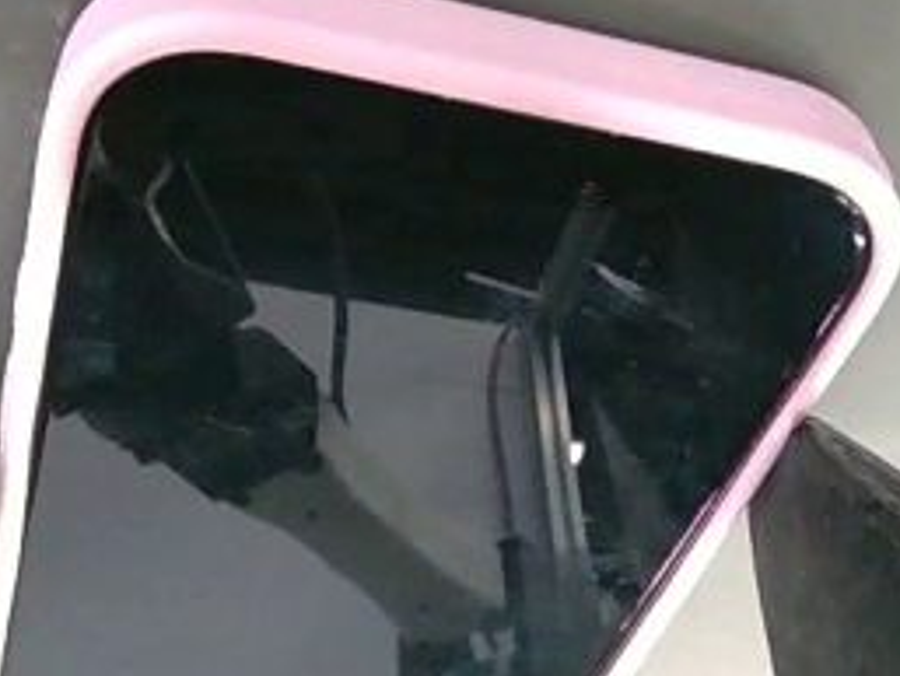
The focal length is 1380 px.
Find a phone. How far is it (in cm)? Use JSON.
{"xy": [425, 306], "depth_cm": 12.3}
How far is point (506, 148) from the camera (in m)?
0.112
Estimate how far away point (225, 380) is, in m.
0.129
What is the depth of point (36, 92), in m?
0.119
